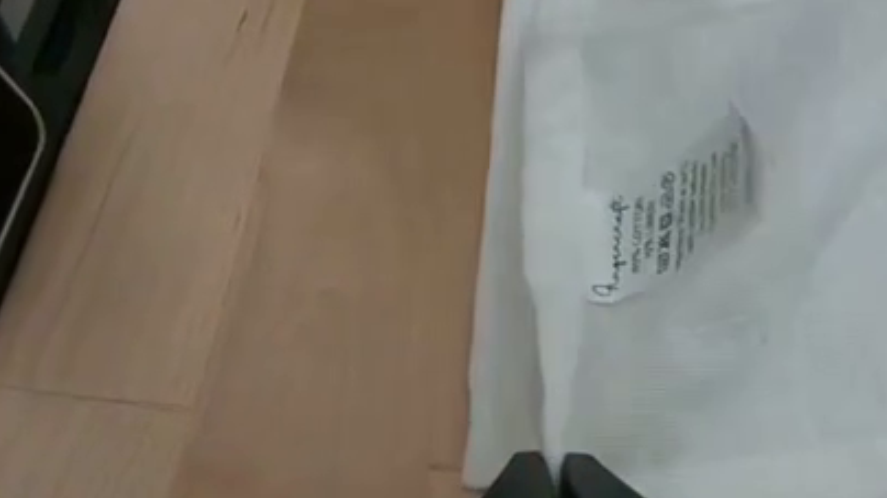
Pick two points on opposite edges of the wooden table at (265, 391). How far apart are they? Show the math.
Actual size ≈ 9.7 cm
Edges: (14, 291), (458, 468)
Size in pixels = √((458 - 14)² + (468 - 291)²) = 478 px
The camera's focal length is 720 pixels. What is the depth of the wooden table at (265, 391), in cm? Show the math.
Distance = focal length · actual size / size in pixels = 720 · 9.7 / 478 = 14.6 cm
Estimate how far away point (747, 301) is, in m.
0.14
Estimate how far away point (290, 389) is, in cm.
13.9
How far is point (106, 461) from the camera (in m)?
0.13
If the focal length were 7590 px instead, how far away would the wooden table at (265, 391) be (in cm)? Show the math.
Distance = focal length · actual size / size in pixels = 7590 · 9.7 / 478 = 154.0 cm
